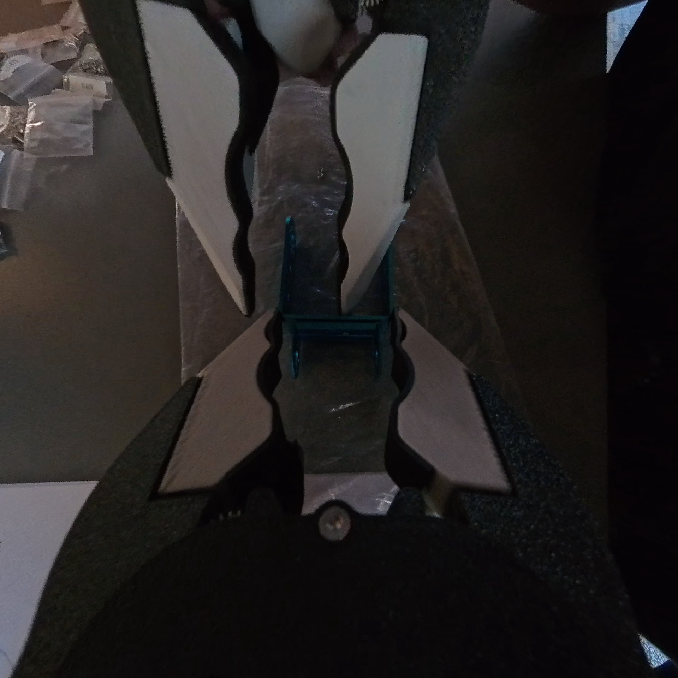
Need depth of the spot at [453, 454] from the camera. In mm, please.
68 mm

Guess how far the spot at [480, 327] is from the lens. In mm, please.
161 mm

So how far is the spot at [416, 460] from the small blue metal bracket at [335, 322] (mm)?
81 mm

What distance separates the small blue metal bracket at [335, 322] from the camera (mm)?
137 mm

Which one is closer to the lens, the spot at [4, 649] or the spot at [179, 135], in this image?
The spot at [179, 135]

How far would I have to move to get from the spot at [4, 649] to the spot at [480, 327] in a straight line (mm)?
265 mm

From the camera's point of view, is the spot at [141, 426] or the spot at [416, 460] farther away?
The spot at [141, 426]

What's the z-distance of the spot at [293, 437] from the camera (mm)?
145 mm

